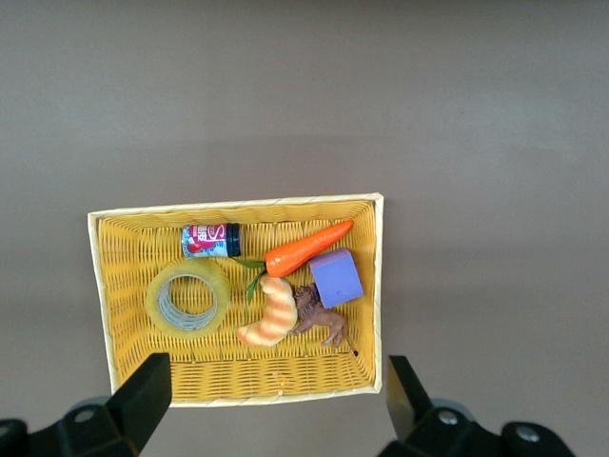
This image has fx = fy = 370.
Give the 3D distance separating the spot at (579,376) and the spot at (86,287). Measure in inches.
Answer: Roughly 32.1 inches.
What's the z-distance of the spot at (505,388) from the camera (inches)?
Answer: Its depth is about 24.2 inches.
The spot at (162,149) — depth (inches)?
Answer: 20.8 inches from the camera.
